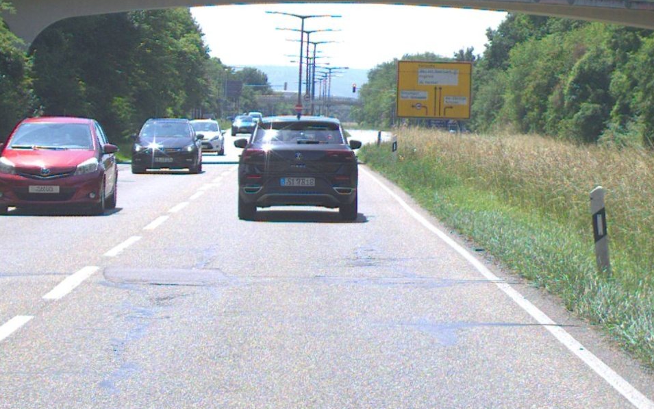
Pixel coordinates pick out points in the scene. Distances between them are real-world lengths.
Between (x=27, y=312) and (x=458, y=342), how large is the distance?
12.2ft

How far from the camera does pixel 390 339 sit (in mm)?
15938

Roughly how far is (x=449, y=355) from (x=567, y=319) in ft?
9.07

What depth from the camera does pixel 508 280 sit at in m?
21.9

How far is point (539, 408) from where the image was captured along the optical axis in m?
12.2

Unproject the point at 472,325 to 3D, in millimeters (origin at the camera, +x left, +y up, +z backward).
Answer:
(-1052, -875, -17060)

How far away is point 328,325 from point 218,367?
9.31ft

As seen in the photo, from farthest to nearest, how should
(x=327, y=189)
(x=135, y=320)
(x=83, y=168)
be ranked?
(x=83, y=168) > (x=327, y=189) > (x=135, y=320)

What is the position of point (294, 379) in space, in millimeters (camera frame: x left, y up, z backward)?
(192, -1003, -13589)

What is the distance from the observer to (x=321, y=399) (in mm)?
12495

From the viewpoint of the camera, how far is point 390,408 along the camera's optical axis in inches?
481

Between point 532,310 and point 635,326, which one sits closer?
point 635,326

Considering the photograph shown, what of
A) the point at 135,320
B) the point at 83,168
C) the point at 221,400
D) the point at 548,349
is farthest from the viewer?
the point at 83,168

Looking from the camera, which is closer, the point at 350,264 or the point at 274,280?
the point at 274,280

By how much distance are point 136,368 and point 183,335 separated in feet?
7.11

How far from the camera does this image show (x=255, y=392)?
12855 millimetres

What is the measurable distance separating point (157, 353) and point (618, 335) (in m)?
3.37

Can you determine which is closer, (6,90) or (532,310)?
(532,310)

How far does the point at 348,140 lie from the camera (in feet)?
109

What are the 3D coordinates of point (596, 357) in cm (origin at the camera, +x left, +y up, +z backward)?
(-170, -96, -1482)

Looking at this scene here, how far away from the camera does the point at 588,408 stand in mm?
12262

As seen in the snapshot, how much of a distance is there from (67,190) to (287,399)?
2428cm

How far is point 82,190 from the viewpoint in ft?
120
